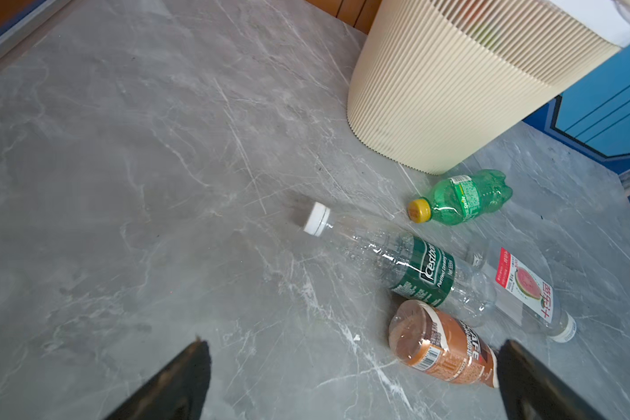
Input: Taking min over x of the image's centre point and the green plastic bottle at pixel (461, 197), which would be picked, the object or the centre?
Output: the centre
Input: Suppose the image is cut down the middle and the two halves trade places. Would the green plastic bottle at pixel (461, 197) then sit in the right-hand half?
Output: no
